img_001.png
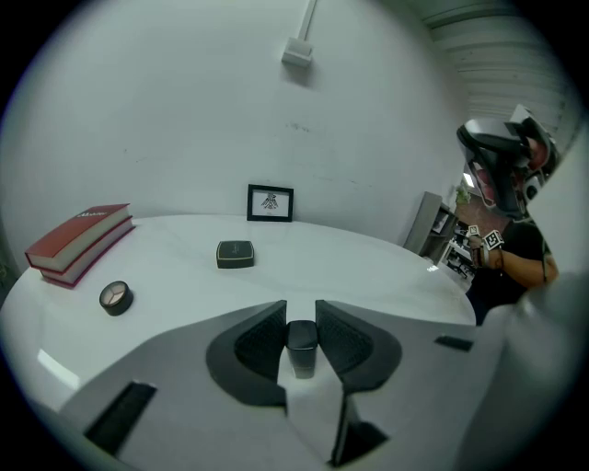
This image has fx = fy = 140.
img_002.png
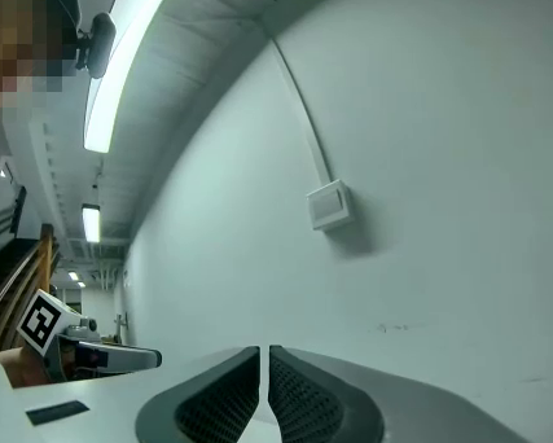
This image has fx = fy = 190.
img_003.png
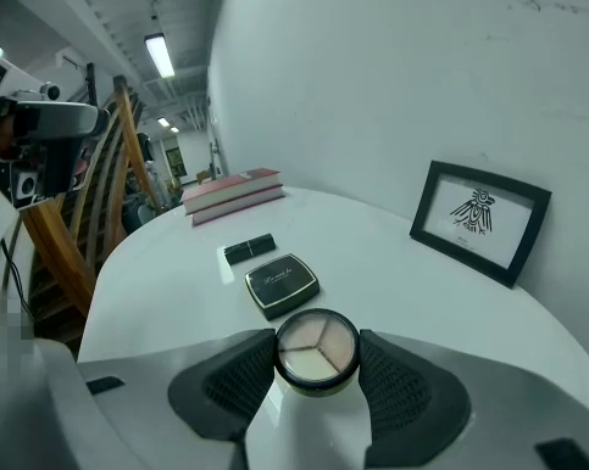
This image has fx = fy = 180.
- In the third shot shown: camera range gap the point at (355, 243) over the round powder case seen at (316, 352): 16.2cm
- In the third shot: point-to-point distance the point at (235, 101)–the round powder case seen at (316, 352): 149.3cm
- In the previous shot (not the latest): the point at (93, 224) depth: 185.6cm
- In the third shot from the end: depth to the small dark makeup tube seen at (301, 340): 9.6cm
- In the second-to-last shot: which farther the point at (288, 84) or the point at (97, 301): the point at (97, 301)
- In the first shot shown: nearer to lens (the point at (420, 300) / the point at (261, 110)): the point at (420, 300)
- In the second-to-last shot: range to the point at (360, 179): 41.7cm
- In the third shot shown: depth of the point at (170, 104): 309.0cm
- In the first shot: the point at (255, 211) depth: 43.1cm
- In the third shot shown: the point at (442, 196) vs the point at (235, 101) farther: the point at (235, 101)
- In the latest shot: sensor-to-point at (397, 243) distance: 23.9cm
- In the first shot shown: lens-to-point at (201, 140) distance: 31.8cm
